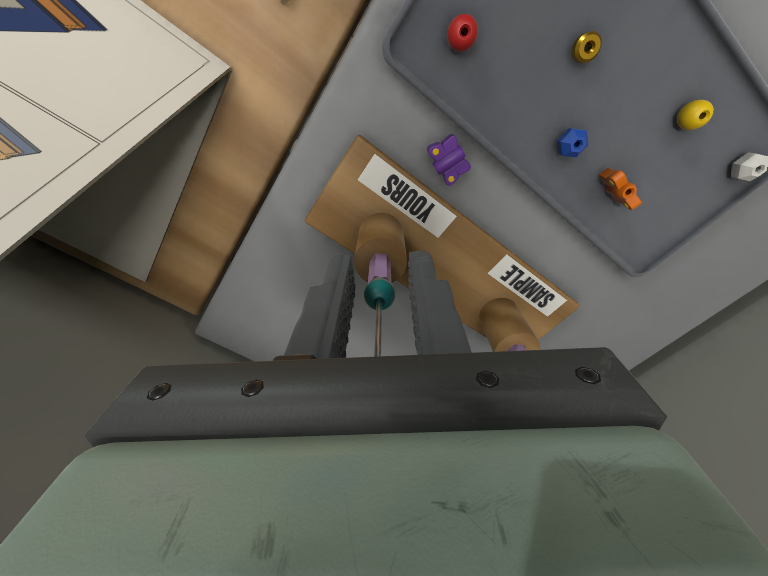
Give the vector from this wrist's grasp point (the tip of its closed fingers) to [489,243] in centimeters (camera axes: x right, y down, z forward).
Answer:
(7.9, -2.4, 7.8)

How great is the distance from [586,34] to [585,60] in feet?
0.039

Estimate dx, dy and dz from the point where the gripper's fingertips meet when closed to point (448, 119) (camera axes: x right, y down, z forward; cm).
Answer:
(4.2, -9.7, 4.4)

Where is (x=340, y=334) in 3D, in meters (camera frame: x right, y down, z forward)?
(-0.016, 0.017, 0.119)

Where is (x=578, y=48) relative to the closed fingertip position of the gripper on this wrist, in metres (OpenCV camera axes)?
(0.107, -0.122, 0.016)

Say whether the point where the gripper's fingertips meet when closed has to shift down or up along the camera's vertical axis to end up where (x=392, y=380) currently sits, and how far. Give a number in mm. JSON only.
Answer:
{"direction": "down", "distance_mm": 28}

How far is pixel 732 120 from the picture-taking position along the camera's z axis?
0.668 feet

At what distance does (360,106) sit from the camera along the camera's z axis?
204 millimetres

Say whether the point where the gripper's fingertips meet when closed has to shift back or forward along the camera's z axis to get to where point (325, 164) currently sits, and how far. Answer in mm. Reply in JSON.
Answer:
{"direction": "forward", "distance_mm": 58}

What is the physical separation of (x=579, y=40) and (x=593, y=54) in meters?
0.011

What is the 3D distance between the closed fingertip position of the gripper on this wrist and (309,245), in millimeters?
107

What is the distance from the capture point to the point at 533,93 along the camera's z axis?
19.6cm

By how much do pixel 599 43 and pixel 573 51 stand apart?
12 millimetres

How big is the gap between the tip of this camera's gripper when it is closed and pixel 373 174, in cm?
8.5

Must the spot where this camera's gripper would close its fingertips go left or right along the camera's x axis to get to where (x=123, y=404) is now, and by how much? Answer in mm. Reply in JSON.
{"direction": "left", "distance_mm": 54}

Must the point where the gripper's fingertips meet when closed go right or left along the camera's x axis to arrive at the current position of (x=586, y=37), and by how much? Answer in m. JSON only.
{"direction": "right", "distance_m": 0.110}

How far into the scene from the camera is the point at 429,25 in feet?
0.590

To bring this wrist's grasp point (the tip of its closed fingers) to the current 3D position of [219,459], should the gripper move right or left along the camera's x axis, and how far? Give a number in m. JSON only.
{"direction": "left", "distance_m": 0.027}

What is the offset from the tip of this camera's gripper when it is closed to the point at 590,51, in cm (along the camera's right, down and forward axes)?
(11.4, -12.1, 1.7)

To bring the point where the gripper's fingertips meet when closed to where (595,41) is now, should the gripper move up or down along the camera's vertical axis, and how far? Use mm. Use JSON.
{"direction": "up", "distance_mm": 124}
